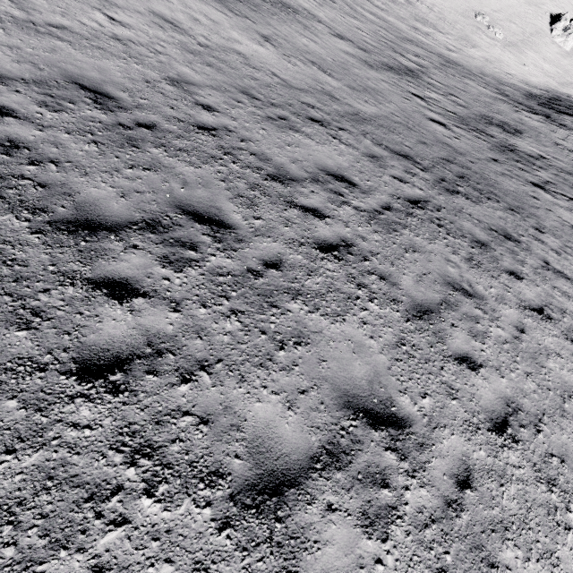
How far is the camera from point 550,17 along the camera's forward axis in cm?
5391

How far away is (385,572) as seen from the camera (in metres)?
2.99

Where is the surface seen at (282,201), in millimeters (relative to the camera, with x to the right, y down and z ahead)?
(-85, -1780, 6027)

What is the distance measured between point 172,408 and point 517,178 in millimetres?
16496

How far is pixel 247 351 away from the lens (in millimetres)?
3795

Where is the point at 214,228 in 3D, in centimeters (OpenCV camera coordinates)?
(-123, -99, 489)

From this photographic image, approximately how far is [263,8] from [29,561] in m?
20.3

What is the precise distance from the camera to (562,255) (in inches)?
378

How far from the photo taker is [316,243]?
562 centimetres

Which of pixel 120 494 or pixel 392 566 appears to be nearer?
pixel 120 494

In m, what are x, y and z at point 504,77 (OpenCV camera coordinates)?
(28.94, -27.75, 38.03)

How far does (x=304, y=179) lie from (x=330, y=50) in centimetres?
1270

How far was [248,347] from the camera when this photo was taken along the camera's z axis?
12.6ft

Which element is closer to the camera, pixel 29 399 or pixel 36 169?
pixel 29 399

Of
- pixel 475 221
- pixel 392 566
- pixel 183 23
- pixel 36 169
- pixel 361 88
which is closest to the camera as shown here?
pixel 392 566

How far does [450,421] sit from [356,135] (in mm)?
8893

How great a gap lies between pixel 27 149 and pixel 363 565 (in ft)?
23.4

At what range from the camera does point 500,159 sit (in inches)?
549

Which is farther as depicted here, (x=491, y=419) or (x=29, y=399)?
(x=491, y=419)

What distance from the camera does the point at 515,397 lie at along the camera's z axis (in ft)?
16.8

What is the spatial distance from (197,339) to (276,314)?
120 centimetres

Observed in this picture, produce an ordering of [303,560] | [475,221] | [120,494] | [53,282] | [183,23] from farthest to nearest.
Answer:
[183,23], [475,221], [53,282], [303,560], [120,494]

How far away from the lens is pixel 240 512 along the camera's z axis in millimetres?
2811
